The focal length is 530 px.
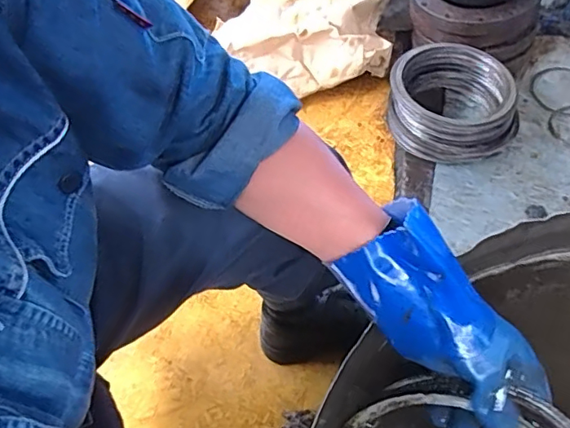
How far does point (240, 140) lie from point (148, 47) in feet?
0.290

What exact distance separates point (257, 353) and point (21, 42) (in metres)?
0.679

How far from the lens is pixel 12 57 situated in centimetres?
26.4

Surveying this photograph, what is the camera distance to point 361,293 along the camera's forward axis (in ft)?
1.368

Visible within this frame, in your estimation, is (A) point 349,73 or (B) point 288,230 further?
(A) point 349,73

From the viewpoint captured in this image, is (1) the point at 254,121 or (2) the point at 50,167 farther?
(1) the point at 254,121

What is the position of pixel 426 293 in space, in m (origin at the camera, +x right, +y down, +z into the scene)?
(0.104, 0.059, 0.384)

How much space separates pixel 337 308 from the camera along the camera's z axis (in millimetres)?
772

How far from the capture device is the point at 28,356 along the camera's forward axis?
28.0 centimetres

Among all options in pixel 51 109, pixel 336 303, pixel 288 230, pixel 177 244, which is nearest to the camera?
pixel 51 109

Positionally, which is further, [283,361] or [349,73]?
[349,73]

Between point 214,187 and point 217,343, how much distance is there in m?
0.537

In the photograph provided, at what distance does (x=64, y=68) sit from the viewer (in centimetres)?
28.1

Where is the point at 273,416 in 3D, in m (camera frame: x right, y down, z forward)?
(-0.017, 0.308, 0.799)

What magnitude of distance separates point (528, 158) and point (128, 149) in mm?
839

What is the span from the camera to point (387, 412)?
18.02 inches

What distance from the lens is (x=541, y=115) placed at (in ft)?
3.373

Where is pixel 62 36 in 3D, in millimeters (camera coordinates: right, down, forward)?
(-113, -91, 275)

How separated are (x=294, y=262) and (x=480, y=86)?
700 millimetres

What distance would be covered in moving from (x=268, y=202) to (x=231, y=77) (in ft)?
0.320

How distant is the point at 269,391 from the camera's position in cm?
82.3

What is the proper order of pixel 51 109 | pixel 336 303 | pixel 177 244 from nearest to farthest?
pixel 51 109 → pixel 177 244 → pixel 336 303

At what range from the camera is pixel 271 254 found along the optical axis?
1.652ft
